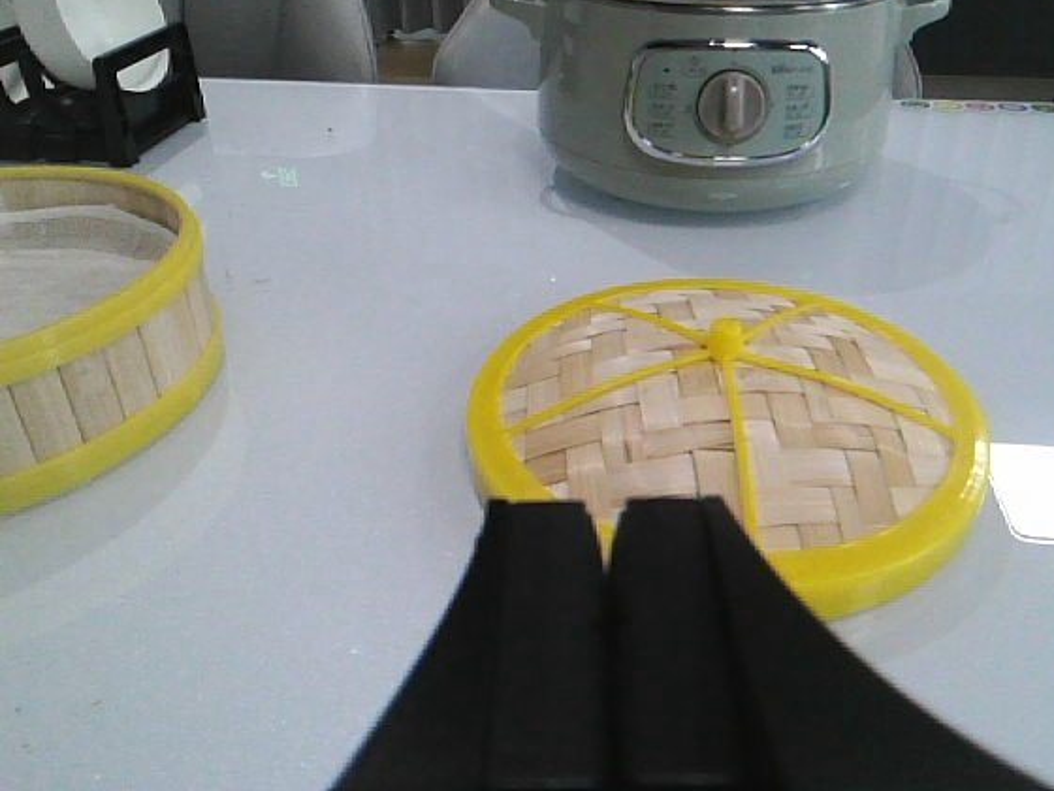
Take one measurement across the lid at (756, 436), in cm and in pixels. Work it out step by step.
Physical size ≈ 21.5 cm
Opposite edges: (489, 357), (983, 504)
Apparent size = sqrt((983 - 489)^2 + (504 - 357)^2) = 515 px
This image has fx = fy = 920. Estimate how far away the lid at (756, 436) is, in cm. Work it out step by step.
Distance = focal length * physical size / apparent size = 920 * 21.5 / 515 = 38.4 cm
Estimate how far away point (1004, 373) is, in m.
0.453
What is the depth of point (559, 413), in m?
0.378
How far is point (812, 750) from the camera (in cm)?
6.9
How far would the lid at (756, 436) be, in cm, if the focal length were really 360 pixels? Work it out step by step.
Distance = focal length * physical size / apparent size = 360 * 21.5 / 515 = 15.0 cm
